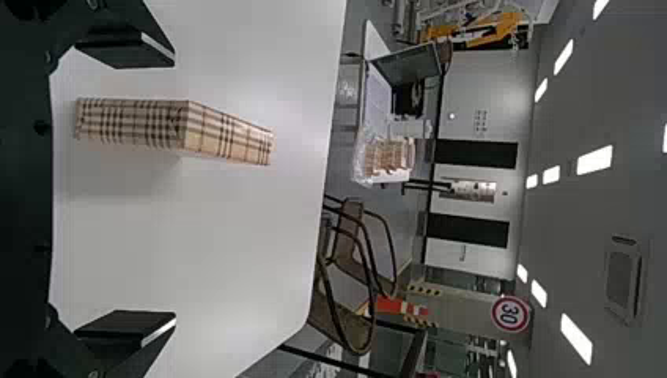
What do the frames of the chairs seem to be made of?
They seem to be made of metal tubing.

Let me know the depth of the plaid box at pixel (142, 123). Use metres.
Around 0.22 metres

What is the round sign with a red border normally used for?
Showing a speed limit

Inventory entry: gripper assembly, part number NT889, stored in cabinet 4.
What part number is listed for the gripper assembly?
The gripper assembly's part number is NT889.

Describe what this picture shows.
A sideways view from a gripper shows a plaid box on a white table, with chairs, another table and a speed-limit-style sign in the room beyond.

